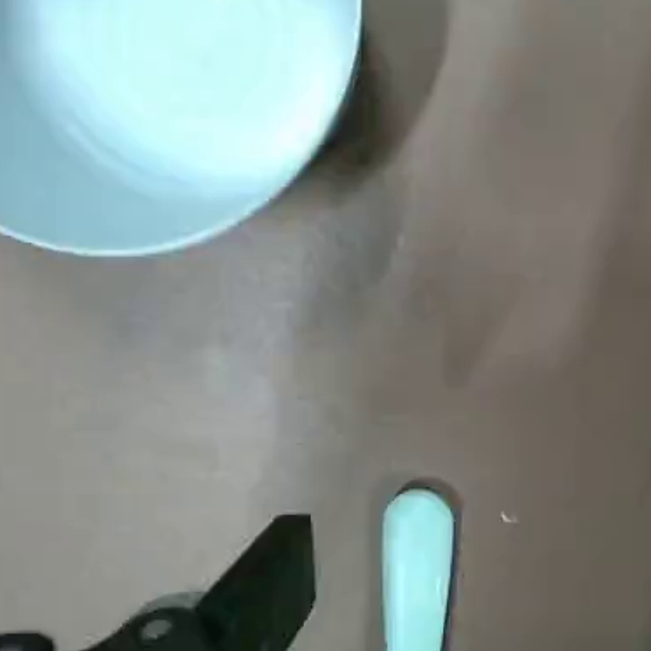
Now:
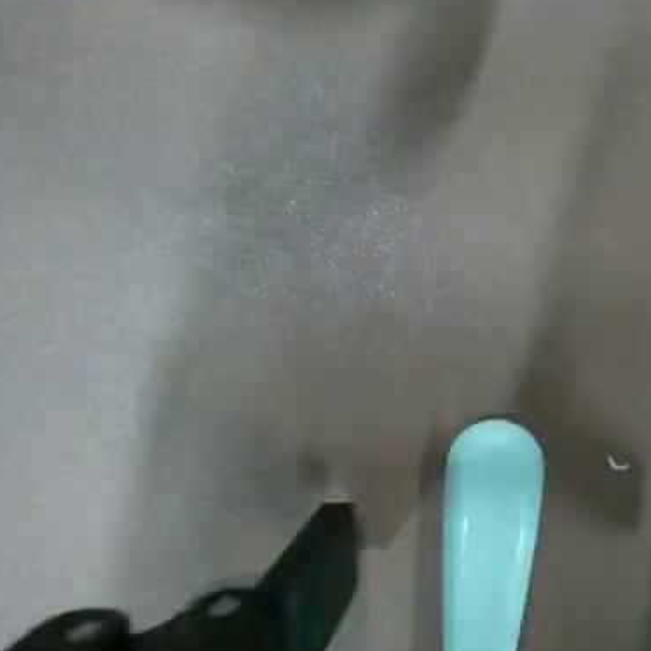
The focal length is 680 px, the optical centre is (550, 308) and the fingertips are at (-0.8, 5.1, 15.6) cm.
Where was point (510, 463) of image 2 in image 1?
[429, 524]
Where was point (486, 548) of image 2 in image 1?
[414, 582]
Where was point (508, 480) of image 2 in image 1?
[428, 536]
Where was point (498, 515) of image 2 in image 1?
[421, 561]
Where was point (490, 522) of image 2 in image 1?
[415, 567]
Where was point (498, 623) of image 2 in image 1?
out of view
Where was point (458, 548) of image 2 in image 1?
[392, 587]
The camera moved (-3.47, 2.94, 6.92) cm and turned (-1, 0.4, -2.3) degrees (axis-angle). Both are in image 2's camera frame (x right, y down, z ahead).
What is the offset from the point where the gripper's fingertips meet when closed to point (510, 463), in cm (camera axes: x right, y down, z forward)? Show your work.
In image 1: (429, 524)
Lens distortion: small
With the camera's turn undone = (429, 524) rotated by (1, -0.4, 2.3) degrees = (416, 506)
Shift in x = 416 - 510 = -94 px
Pixels from centre = 416 - 550 = -134 px
Depth = (focal length * move right - pixels from centre * move ahead) / shift = (680 * (-3.47) - (-134) * 6.92) / (-94) = (-2359.6 - (-927.28)) / (-94) = -1432.32 / (-94) = 15.2 cm
Right of the camera = (x - centre x) * depth / focal length = (510 - 550) * 15.2 / 680 = -0.9 cm
Down from the camera = (y - centre y) * depth / focal length = (463 - 308) * 15.2 / 680 = 3.5 cm
From the fingertips = (right, down, depth) - fingertips = (-0.9, 3.5, 15.2) - (-0.8, 5.1, 15.6) = (-0.1, -1.6, -0.4) cm
Between the fingers? maybe
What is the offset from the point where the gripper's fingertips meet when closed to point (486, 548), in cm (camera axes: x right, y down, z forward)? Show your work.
In image 1: (414, 582)
Lens distortion: small
With the camera's turn undone = (414, 582) rotated by (1, -0.4, 2.3) degrees = (399, 563)
Shift in x = 399 - 486 = -87 px
Pixels from centre = 399 - 550 = -151 px
Depth = (focal length * move right - pixels from centre * move ahead) / shift = (680 * (-3.47) - (-151) * 6.92) / (-87) = (-2359.6 - (-1044.92)) / (-87) = -1314.68 / (-87) = 15.1 cm
Right of the camera = (x - centre x) * depth / focal length = (486 - 550) * 15.1 / 680 = -1.4 cm
Down from the camera = (y - centre y) * depth / focal length = (548 - 308) * 15.1 / 680 = 5.3 cm
From the fingertips = (right, down, depth) - fingertips = (-1.4, 5.3, 15.1) - (-0.8, 5.1, 15.6) = (-0.6, 0.2, -0.5) cm
Between the fingers? yes
